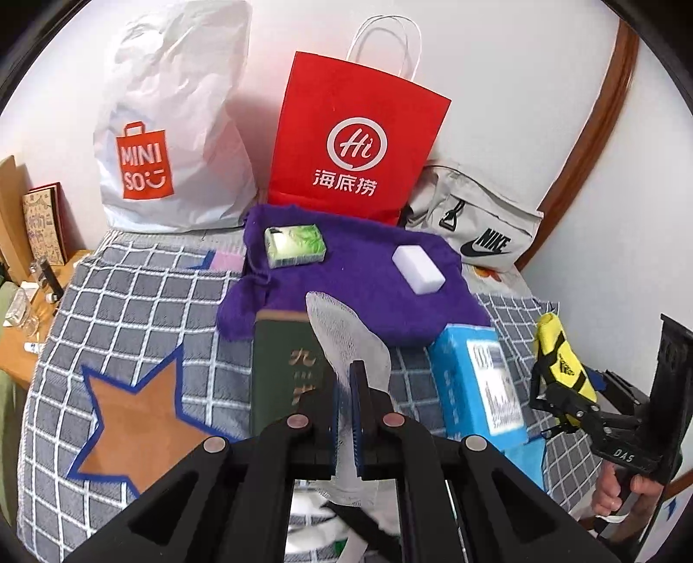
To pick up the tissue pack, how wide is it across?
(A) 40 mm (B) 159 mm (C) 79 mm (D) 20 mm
C
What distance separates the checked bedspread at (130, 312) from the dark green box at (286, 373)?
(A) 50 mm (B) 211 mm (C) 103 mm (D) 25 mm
B
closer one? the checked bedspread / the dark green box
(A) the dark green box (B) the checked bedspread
A
